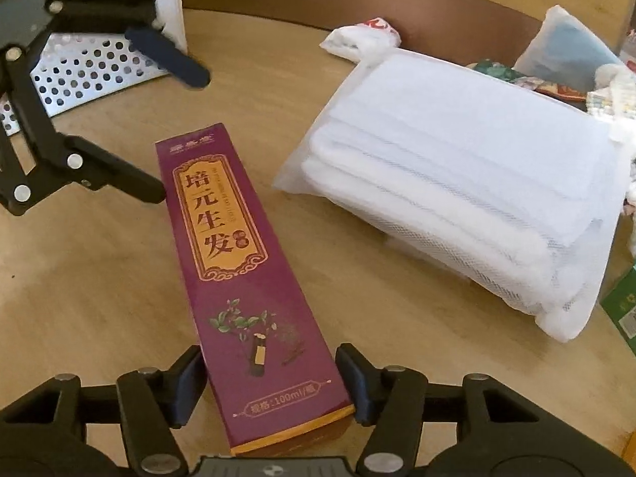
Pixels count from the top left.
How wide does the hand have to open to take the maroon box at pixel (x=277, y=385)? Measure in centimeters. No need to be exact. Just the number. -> 4
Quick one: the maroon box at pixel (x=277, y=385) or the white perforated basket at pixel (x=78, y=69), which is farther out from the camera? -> white perforated basket
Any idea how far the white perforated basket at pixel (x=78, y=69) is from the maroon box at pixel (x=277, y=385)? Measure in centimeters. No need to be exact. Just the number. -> 36
